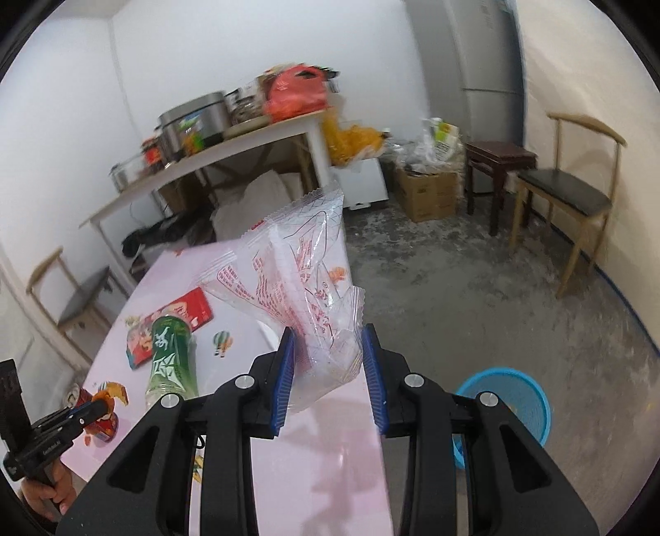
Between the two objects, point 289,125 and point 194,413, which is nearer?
point 194,413

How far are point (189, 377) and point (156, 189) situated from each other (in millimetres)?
1633

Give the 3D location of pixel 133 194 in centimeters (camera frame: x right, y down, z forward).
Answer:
(-74.8, -29.9, 73.4)

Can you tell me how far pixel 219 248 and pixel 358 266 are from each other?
730 mm

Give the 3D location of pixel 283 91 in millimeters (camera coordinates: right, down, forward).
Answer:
(-159, -657, 741)

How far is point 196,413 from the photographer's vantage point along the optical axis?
64 millimetres

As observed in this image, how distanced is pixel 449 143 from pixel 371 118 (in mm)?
714

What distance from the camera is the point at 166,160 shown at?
2.347 feet

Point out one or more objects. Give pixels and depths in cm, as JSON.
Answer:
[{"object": "blue waste basket", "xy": [526, 404], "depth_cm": 39.1}, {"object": "stool", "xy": [498, 160], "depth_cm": 89.3}]

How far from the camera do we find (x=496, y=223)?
1108mm

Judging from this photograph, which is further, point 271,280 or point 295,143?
point 295,143

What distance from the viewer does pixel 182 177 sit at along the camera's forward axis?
149.2 centimetres

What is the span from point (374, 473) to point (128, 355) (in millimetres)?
460

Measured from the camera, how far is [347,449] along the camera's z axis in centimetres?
20.7

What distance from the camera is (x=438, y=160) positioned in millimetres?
1267

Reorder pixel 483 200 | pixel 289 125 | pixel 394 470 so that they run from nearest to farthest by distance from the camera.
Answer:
pixel 394 470 → pixel 289 125 → pixel 483 200

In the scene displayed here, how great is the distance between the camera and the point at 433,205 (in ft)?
4.383

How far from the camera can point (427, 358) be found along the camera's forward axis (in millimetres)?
751
